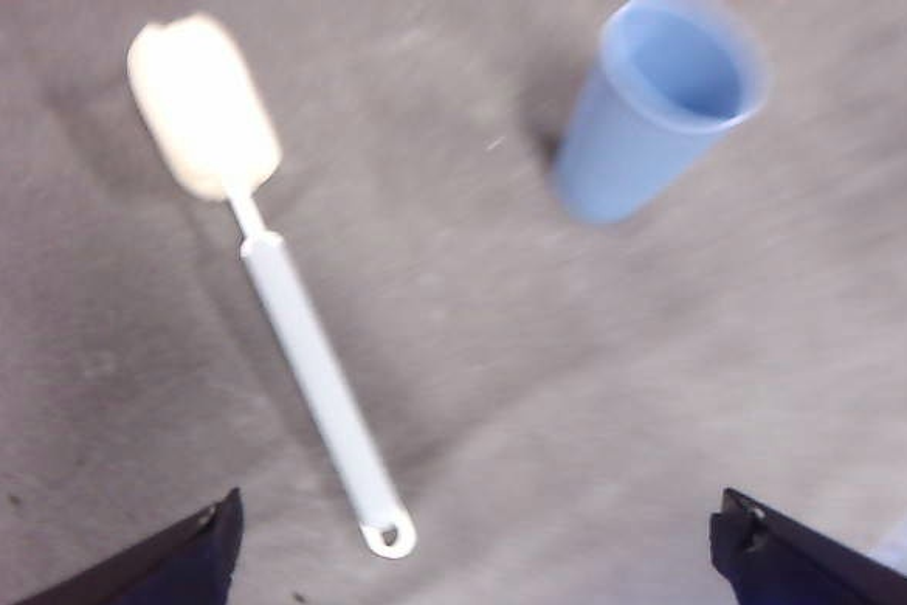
Stitching this image onto the left end of a panorama, would the brush handle @ (317, 390) sit nearer the stitch line than the far edge?

No.

If the cup @ (656, 109) is struck on the side facing toward the brush handle @ (317, 390), which way does it get knocked from the camera's view, left or right?

Right.

